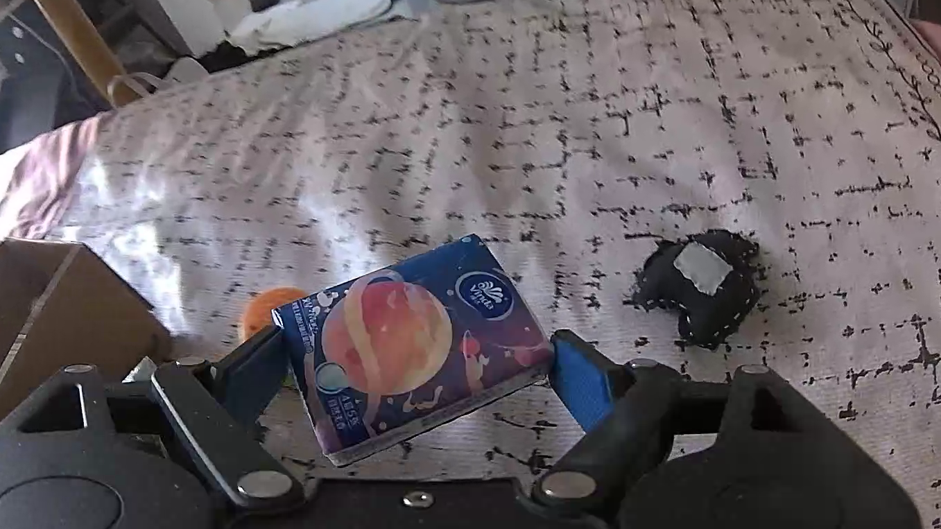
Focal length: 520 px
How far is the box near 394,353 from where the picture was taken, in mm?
121mm
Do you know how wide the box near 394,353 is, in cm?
6.0cm
